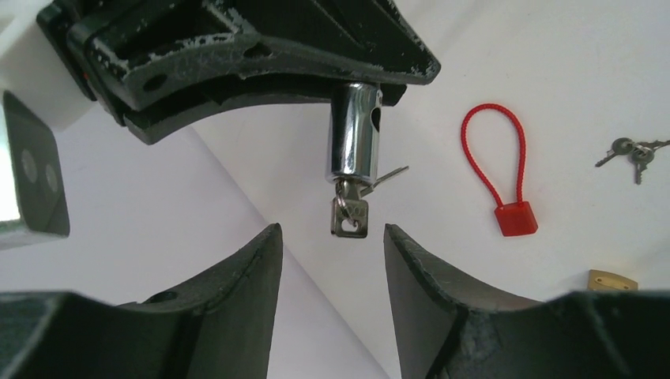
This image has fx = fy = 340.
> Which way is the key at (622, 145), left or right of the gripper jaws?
right
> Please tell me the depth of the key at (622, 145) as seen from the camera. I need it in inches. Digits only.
11.1
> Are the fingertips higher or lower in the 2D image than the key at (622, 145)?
lower
